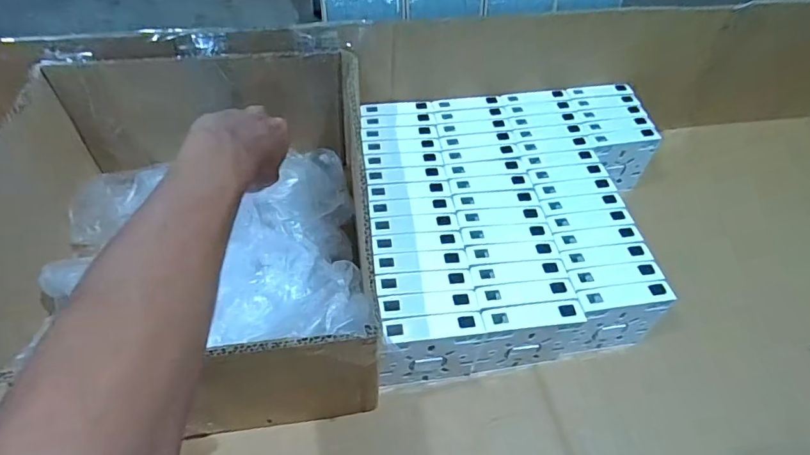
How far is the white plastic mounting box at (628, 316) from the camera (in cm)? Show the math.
Opposite edges: (567, 346), (675, 295)
True span ≈ 10.9 cm
Span in the image = sqrt((675 - 567)^2 + (346 - 295)^2) = 119 px
Focal length ≈ 480 px
Depth = focal length * true span / span in the image = 480 * 10.9 / 119 = 44.0 cm
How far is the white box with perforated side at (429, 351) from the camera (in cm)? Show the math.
Opposite edges: (379, 355), (498, 342)
True span ≈ 10.1 cm
Span in the image = sqrt((498 - 379)^2 + (355 - 342)^2) = 120 px
Depth = focal length * true span / span in the image = 480 * 10.1 / 120 = 40.4 cm
